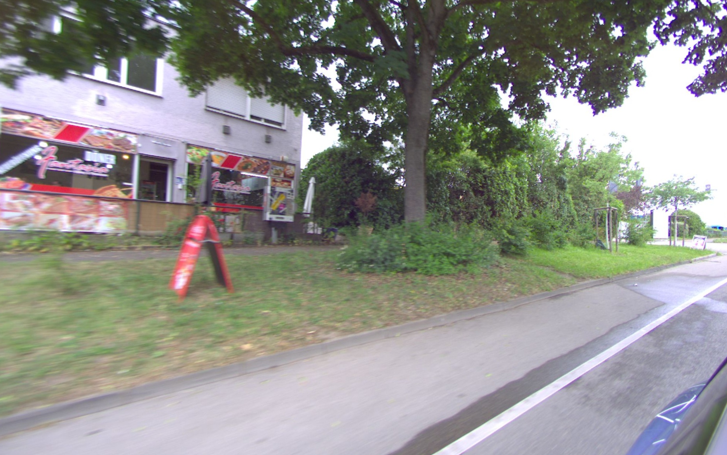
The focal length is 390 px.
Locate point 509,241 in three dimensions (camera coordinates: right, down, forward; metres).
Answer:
(4.59, 0.42, 12.23)

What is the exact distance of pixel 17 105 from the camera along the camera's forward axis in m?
10.6

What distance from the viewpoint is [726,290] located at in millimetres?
9354

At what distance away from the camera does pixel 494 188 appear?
18.6m

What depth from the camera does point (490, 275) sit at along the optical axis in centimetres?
837

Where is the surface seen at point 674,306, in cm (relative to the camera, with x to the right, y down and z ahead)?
(590, 144, 741)

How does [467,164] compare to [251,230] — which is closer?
[251,230]

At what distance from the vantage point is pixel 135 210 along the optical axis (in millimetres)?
9654

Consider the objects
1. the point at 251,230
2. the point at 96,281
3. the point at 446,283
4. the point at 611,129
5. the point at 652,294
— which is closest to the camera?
the point at 96,281

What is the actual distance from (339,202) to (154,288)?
33.8ft

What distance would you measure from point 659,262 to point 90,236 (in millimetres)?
17895

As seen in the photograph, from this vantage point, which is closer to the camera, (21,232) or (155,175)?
(21,232)

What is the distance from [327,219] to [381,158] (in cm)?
449

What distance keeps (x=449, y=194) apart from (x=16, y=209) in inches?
562

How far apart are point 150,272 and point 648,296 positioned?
9.78m

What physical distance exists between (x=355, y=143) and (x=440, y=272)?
30.7 feet

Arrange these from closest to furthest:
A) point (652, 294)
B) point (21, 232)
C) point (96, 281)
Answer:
point (96, 281) < point (21, 232) < point (652, 294)

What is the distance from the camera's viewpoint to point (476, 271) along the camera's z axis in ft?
27.0

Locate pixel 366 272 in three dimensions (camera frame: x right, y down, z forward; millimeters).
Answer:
(52, 814, 7259)

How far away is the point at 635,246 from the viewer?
60.3 ft

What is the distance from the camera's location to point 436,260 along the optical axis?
25.4 feet

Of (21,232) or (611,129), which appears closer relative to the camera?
(21,232)

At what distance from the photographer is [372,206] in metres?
14.8
